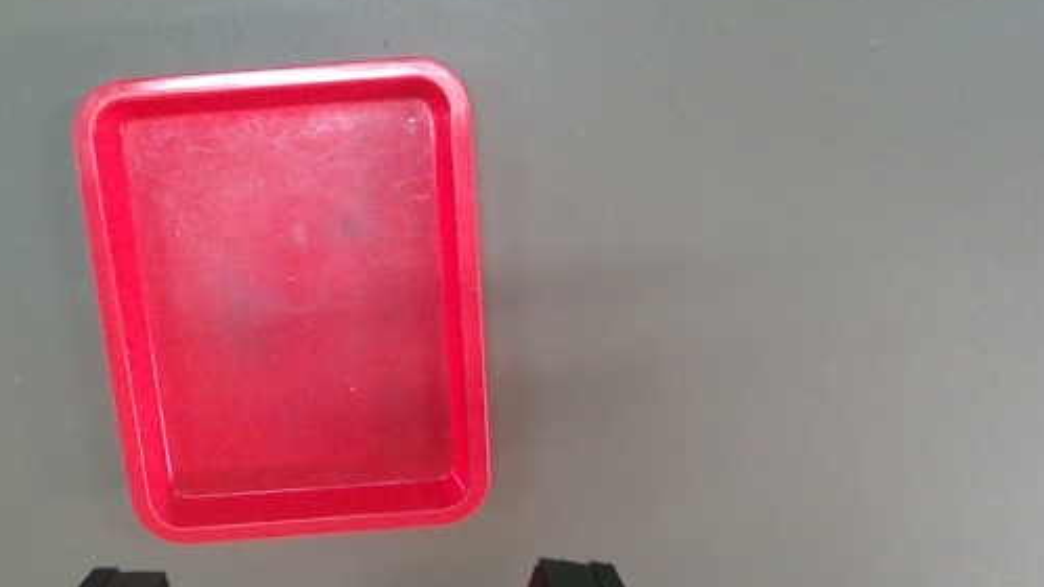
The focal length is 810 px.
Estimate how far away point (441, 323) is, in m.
0.595
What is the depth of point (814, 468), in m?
0.628
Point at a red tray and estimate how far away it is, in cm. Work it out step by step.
Pixel: (281, 214)
Opposite edges: (268, 71), (304, 531)
Span in the image = sqrt((304 - 268)**2 + (531 - 71)**2) = 461 px
Actual span ~ 32.8 cm
Depth = focal length * actual span / span in the image = 810 * 32.8 / 461 = 57.6 cm
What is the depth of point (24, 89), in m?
0.555
